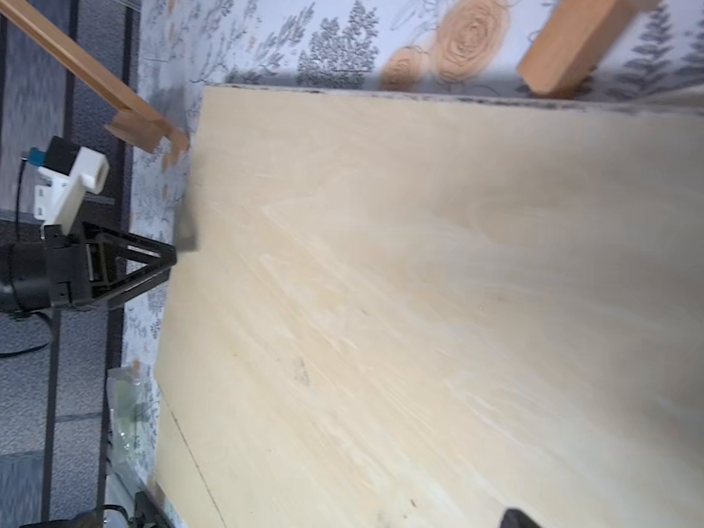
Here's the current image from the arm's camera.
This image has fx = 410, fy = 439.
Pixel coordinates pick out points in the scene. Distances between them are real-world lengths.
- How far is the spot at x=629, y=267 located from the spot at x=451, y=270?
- Best guess: 6.2 cm.
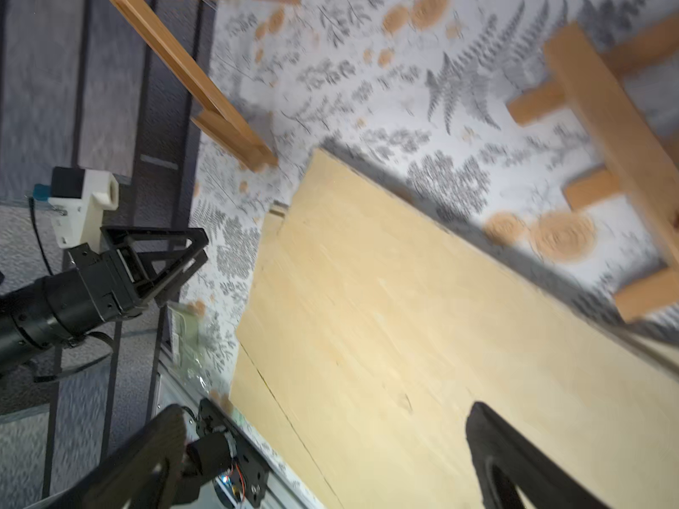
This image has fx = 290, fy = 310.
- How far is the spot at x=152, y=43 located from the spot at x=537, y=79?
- Best guess: 38.8 cm.
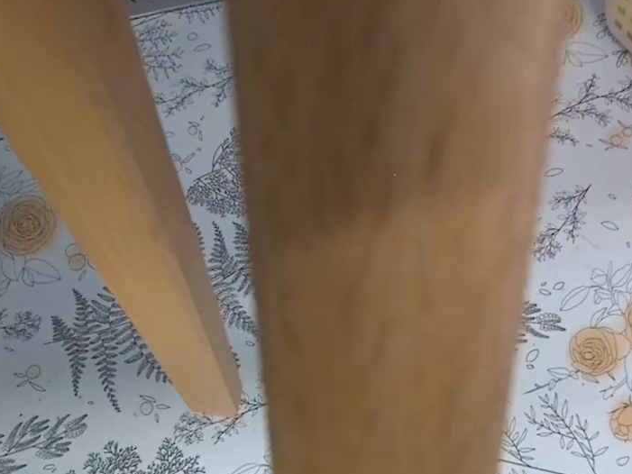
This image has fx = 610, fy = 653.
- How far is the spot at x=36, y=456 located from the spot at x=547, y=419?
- Best guess: 29.3 cm.
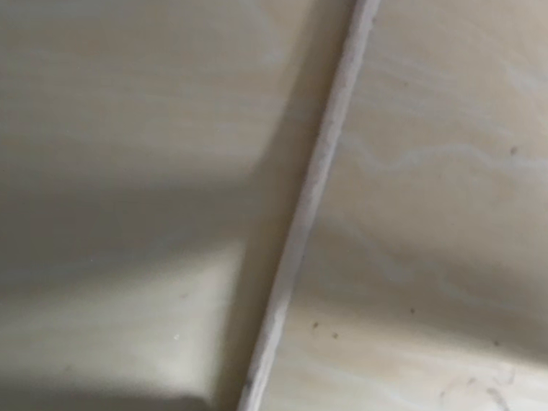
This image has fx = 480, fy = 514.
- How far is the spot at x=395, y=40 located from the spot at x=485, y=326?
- Best guess: 6.4 cm.
